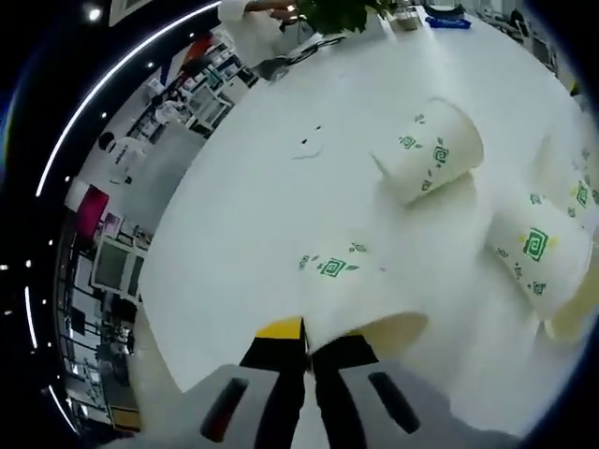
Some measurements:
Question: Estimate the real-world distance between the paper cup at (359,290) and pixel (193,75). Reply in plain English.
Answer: Looks like 449.0 cm.

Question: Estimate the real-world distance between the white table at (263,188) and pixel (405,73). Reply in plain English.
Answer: Looks like 34.5 cm.

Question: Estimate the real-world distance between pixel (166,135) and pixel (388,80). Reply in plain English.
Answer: Looks like 79.3 cm.

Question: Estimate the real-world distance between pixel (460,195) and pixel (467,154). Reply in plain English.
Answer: Looks like 4.3 cm.

